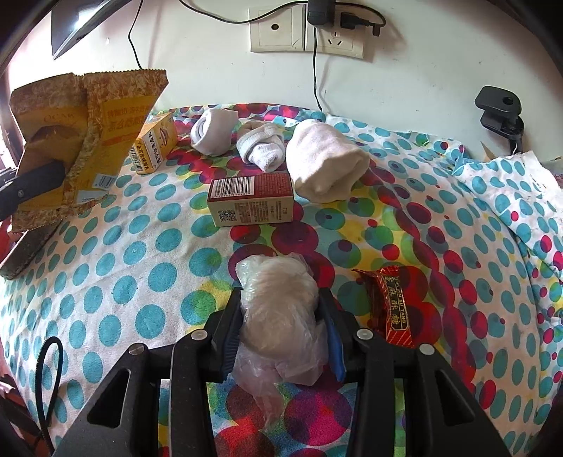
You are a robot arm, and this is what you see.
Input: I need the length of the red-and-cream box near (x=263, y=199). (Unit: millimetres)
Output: roughly 61 mm
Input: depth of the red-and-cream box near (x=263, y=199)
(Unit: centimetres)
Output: roughly 14.9 cm
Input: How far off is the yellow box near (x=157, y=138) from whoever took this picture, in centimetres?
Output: roughly 22.1 cm
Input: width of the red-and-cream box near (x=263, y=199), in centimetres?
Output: roughly 3.7 cm
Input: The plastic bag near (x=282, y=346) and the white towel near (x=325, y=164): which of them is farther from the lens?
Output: the white towel
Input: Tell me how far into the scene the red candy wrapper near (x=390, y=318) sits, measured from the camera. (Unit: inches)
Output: roughly 3.9 in
